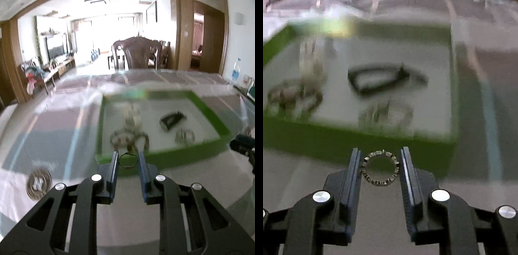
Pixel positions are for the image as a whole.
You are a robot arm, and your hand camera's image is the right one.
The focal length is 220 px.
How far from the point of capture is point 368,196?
0.689 ft

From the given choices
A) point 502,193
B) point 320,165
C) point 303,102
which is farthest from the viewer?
point 303,102

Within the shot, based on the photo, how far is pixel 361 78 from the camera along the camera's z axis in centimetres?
32.1

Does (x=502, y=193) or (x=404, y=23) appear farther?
(x=404, y=23)

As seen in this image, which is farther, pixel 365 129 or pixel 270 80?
pixel 270 80

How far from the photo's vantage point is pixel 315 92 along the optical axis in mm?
303

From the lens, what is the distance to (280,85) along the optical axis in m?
0.316

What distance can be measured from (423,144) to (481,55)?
0.909 feet

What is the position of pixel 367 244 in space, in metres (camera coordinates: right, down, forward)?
(-0.020, 0.106, 0.179)

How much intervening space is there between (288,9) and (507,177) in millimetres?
705

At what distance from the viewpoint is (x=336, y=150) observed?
20.3 centimetres

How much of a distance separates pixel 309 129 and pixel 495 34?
1.329ft

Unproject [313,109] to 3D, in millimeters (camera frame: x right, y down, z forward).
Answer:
(-104, -23, 284)

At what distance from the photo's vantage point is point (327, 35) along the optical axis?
332 mm

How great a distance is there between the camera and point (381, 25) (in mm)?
304

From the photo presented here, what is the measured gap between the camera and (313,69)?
0.286 m

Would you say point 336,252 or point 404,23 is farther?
point 404,23

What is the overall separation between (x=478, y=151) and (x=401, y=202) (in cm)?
10.5

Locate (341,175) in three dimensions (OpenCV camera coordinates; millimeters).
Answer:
(-21, 21, 94)

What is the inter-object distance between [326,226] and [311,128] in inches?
5.00

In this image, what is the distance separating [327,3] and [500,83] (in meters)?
0.533

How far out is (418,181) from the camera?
0.093 m

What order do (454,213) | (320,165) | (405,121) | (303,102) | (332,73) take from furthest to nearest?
(332,73) → (303,102) → (405,121) → (320,165) → (454,213)
